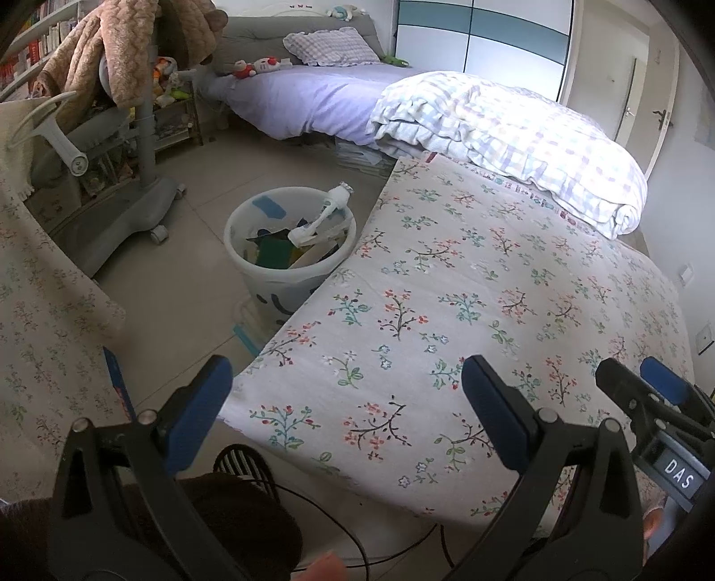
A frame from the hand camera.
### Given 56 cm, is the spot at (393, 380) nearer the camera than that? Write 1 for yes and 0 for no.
1

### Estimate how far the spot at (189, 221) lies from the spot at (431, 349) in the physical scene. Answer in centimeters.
93 cm

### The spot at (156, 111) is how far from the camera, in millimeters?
1022 mm

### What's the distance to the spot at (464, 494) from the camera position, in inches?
6 in

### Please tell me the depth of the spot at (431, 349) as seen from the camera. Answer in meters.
0.24 m

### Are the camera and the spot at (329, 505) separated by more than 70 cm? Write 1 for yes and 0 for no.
0

